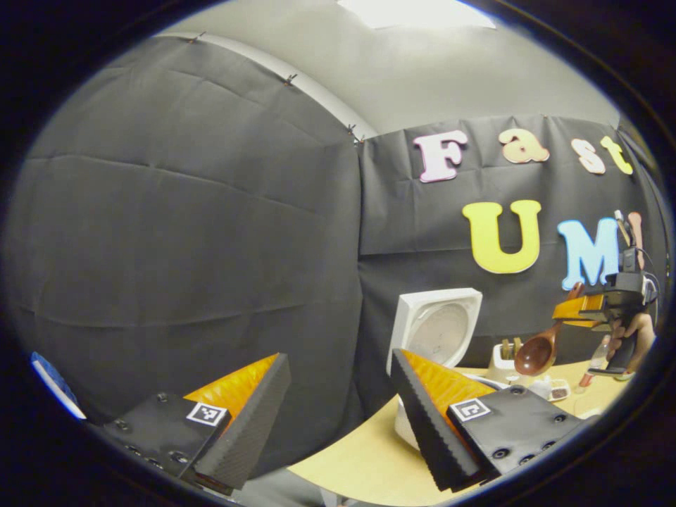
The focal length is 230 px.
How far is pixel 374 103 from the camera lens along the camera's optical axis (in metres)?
2.403

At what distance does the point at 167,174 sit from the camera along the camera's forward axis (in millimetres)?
400

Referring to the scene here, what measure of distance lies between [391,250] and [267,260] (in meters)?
0.616

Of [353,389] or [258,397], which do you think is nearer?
[258,397]

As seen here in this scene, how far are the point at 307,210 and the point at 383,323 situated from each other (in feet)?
2.310

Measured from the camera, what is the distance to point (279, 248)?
2.472 feet

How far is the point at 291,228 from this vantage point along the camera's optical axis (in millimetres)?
814

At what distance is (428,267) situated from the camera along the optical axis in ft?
3.125

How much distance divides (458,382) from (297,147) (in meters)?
0.998

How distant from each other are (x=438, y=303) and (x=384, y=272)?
0.640 m

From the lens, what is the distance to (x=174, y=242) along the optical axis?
43.3cm

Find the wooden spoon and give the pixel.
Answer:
[536,353]

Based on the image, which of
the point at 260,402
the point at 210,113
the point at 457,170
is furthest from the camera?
the point at 457,170

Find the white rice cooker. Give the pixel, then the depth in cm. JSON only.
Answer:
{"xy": [434, 331], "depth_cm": 46.7}

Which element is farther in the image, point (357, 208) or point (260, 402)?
point (357, 208)

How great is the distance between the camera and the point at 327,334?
0.936 m

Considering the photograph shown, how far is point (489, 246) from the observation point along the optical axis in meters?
0.785

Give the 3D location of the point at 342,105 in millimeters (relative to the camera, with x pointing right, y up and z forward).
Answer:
(62, 2325, 2476)

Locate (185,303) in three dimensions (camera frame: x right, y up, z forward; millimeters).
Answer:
(-376, -140, 450)
